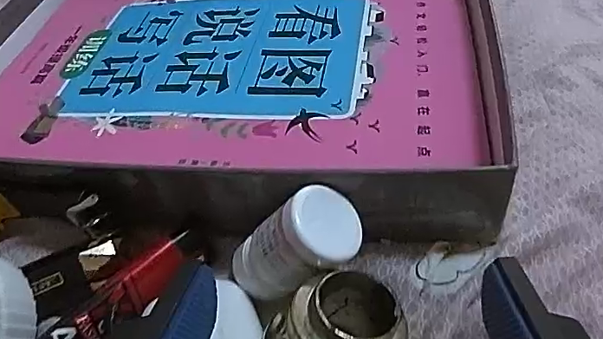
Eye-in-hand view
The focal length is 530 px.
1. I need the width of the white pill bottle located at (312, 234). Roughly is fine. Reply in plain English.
About 2 cm.
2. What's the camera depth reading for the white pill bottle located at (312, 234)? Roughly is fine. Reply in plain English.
Roughly 16 cm from the viewpoint.
